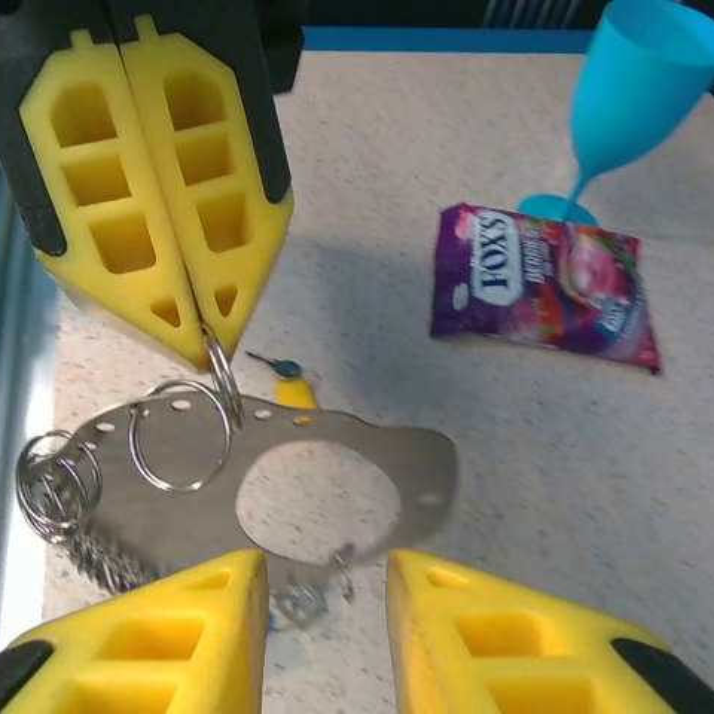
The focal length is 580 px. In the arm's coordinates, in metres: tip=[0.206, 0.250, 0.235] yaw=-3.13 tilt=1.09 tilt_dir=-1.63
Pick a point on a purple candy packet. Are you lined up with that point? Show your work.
Purple candy packet: pixel (519, 278)
Spot straight below the gripper: (259, 711)
Error right in the picture ≈ 0.169 m
Error up in the picture ≈ 0.266 m
Picture right, in the arm's axes = (cos(yaw), sin(yaw)) = (cos(-3.13), sin(-3.13)) = (-1.000, -0.012)
Picture up, in the arm's axes = (-sin(yaw), cos(yaw)) = (0.012, -1.000)
Move = error right * picture right + error up * picture up = 0.169 * (-1.000, -0.012) + 0.266 * (0.012, -1.000) = (-0.166, -0.268) m
Target = tip + move = (0.206, 0.250) + (-0.166, -0.268) = (0.040, -0.018) m
Distance to move = sqrt((-0.166)^2 + (-0.268)^2) = 0.315 m
Lined up (within 0.02 m)? 0.315 >= 0.02, so no
